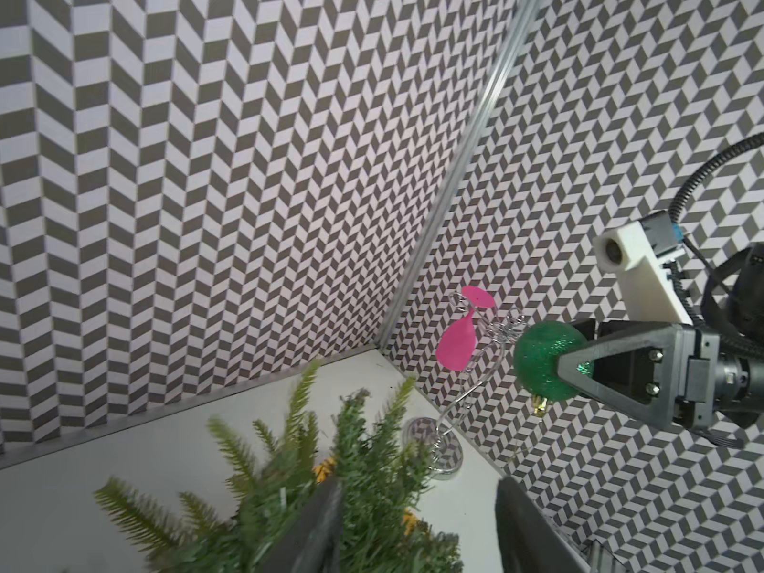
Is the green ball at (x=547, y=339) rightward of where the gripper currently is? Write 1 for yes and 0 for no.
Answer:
1
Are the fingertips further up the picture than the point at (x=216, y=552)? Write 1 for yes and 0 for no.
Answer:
1
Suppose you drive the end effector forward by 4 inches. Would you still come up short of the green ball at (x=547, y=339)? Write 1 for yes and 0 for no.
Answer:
1
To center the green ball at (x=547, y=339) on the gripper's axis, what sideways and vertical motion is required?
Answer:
right by 4.1 inches, then down by 1.3 inches
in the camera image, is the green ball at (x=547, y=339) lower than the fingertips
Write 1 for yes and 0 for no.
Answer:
0
